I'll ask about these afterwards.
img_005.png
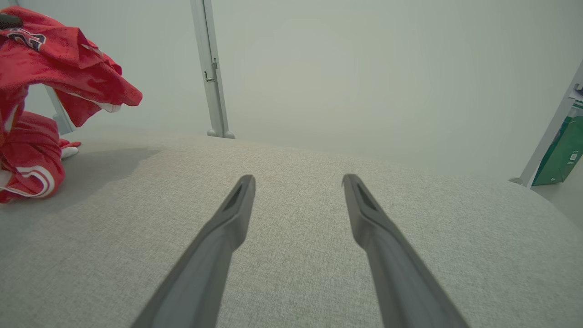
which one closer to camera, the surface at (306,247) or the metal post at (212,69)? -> surface at (306,247)
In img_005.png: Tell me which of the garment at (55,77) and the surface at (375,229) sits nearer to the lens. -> surface at (375,229)
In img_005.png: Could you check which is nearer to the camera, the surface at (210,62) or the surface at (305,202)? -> surface at (305,202)
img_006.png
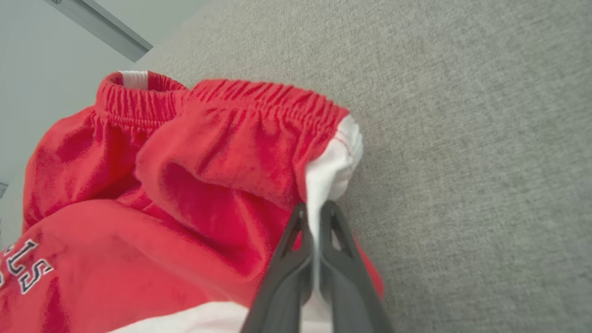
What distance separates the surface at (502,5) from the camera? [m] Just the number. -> 0.12
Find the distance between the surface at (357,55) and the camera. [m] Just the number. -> 0.14
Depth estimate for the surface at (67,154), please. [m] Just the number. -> 0.17
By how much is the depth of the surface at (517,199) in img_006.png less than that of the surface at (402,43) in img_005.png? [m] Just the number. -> 0.44
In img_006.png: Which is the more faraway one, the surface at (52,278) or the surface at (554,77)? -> surface at (52,278)
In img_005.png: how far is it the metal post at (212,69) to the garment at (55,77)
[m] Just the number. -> 0.53
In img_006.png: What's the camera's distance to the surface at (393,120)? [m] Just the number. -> 0.12
